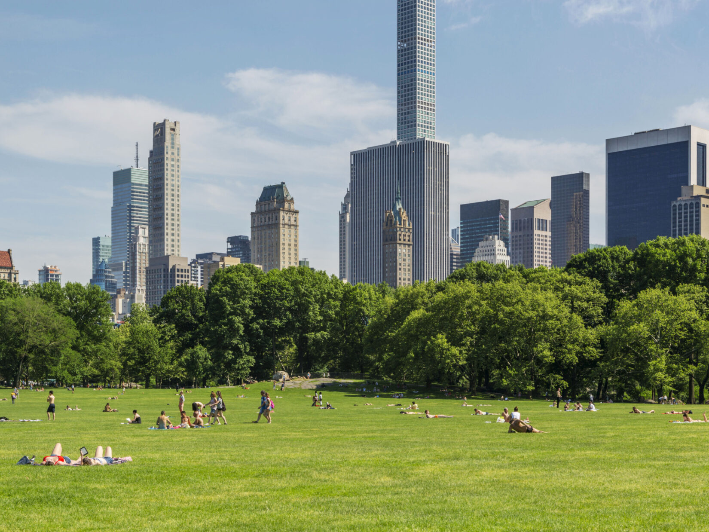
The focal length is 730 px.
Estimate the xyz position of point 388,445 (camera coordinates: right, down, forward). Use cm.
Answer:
(122, 651, 2633)

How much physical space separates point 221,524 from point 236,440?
14.8 metres

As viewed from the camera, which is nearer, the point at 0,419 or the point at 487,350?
the point at 0,419

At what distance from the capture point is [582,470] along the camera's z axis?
2000cm

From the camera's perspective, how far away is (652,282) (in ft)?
258

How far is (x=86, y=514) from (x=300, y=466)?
278 inches

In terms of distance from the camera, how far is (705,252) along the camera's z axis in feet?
246

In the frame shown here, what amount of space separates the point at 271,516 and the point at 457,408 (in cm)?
4236

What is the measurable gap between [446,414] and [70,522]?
36.6 metres

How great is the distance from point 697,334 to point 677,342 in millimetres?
1826

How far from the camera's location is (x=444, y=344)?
7456cm

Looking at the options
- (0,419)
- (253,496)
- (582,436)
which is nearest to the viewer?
(253,496)

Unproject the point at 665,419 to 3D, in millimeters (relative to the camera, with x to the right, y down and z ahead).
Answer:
(17729, 8748, 41406)

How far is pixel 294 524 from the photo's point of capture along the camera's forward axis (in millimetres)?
14602

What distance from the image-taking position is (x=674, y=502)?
15820 mm

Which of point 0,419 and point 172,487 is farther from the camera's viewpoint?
point 0,419

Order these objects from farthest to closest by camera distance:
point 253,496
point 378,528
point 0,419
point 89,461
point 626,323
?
point 626,323, point 0,419, point 89,461, point 253,496, point 378,528

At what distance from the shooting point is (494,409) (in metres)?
54.1

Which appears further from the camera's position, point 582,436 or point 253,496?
point 582,436

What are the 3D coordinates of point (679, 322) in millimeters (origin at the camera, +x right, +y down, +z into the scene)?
(28418, 4977, 63562)

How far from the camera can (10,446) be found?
26.5 m

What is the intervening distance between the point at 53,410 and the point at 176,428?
11.2 meters

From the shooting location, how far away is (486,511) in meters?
15.5
